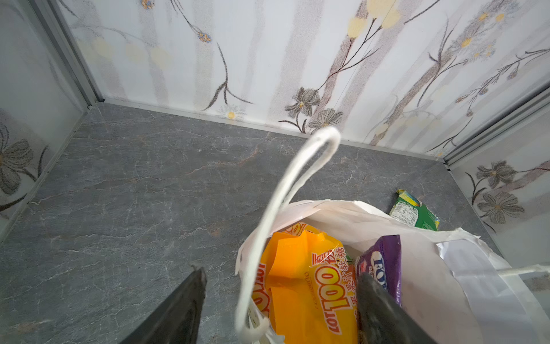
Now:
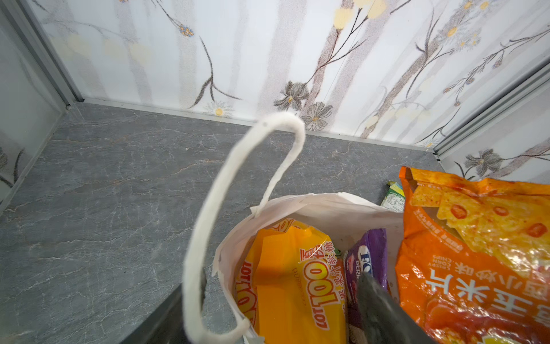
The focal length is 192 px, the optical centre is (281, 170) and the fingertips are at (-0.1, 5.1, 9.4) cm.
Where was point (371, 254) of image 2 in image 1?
[385, 260]
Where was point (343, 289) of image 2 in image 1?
[355, 295]
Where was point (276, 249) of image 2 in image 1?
[289, 252]
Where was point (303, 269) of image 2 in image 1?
[315, 274]
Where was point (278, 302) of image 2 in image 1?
[292, 305]
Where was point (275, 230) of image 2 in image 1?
[288, 233]
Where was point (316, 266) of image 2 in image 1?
[328, 271]
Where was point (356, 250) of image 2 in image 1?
[369, 255]
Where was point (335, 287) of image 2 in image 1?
[347, 292]
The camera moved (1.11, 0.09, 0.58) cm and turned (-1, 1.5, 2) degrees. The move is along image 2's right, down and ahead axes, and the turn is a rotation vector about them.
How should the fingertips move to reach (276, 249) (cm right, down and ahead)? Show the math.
Same point in image 1: (289, 252)
Lens distortion: small
Without the rotation = (289, 252) rotated by (1, -1.5, -2) degrees = (287, 248)
Disparity in x = 287 - 276 = 11 px
Pixels from centre = 287 - 281 = 6 px
Depth = (focal length × move right - pixels from centre × move ahead) / disparity = (192 × 1.11 - 6 × 0.58) / 11 = (213.12 - 3.48) / 11 = 209.64 / 11 = 19.1 cm
Right of the camera ≈ -0.5 cm
Down from the camera ≈ 7.4 cm
Offset = (right, down, depth) - fingertips = (-0.5, 7.4, 19.1) - (-0.1, 5.1, 9.4) = (-0.4, 2.3, 9.7) cm
Between the fingers? no
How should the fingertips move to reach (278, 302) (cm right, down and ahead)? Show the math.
Same point in image 1: (292, 305)
Lens distortion: small
Without the rotation = (292, 305) rotated by (1, -1.5, -2) degrees = (291, 299)
Disparity in x = 291 - 278 = 13 px
Pixels from centre = 291 - 281 = 10 px
Depth = (focal length × move right - pixels from centre × move ahead) / disparity = (192 × 1.11 - 10 × 0.58) / 13 = (213.12 - 5.8) / 13 = 207.32 / 13 = 15.9 cm
Right of the camera ≈ -0.2 cm
Down from the camera ≈ 10.3 cm
Offset = (right, down, depth) - fingertips = (-0.2, 10.3, 15.9) - (-0.1, 5.1, 9.4) = (-0.1, 5.2, 6.5) cm
Between the fingers? no
